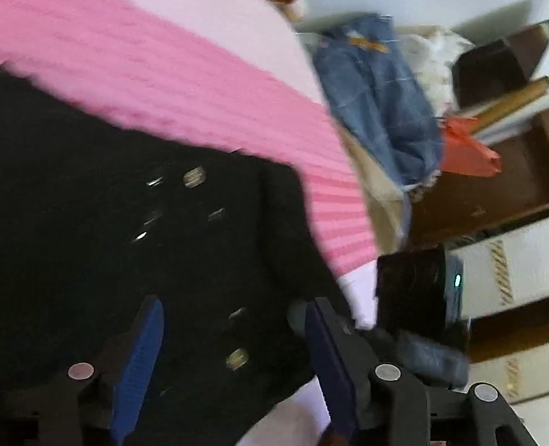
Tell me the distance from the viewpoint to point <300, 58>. approx. 617 millimetres
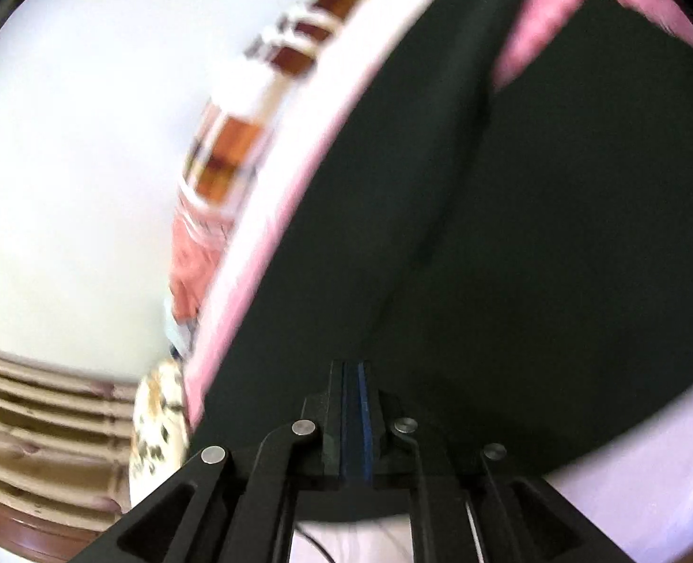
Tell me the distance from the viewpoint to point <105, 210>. approx. 542 millimetres
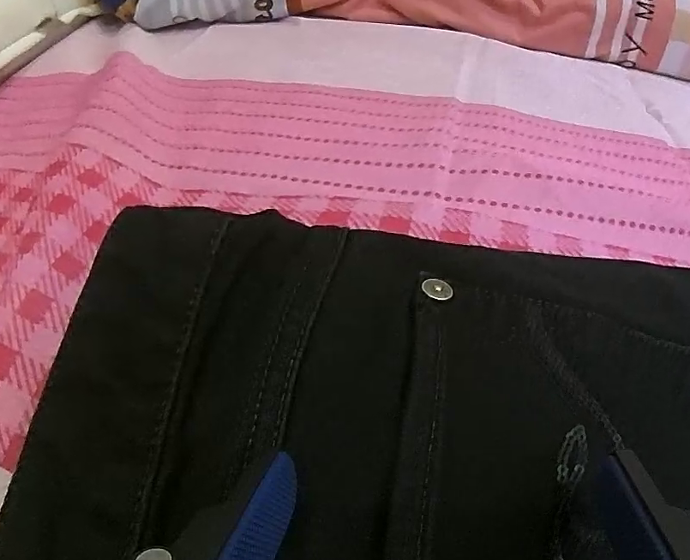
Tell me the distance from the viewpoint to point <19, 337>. approx. 173 millimetres
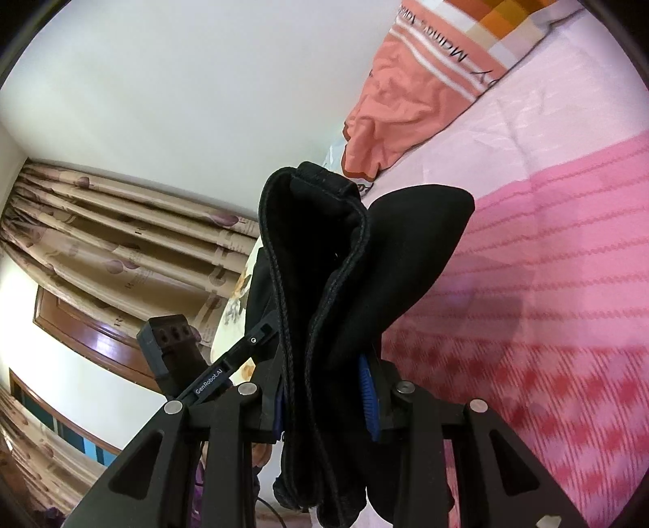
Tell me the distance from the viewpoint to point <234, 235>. approx. 1085 millimetres
